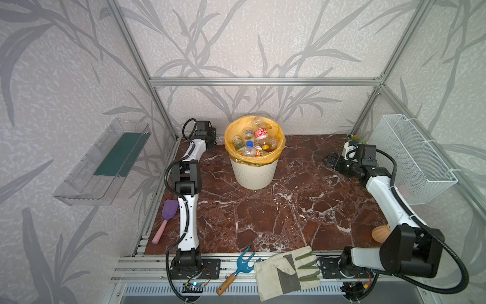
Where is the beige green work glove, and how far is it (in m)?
(298, 269), 0.741 m
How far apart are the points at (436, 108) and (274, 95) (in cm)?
69.1
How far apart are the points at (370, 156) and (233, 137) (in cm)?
58.4
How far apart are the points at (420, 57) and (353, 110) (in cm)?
39.5
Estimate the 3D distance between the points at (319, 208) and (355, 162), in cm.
32.7
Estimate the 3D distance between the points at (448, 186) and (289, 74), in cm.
77.3
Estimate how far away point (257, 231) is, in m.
0.848
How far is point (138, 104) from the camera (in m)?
0.912
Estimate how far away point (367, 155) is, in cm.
64.4
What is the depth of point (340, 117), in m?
1.172
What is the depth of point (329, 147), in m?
1.180
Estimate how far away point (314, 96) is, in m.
1.056
